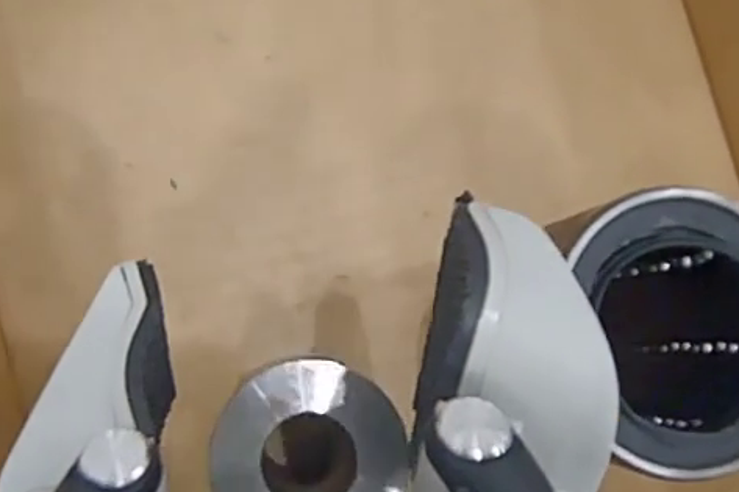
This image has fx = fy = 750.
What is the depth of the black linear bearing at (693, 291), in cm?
13.3
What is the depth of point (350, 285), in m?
0.196
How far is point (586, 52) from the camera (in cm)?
20.7
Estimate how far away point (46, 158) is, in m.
0.190
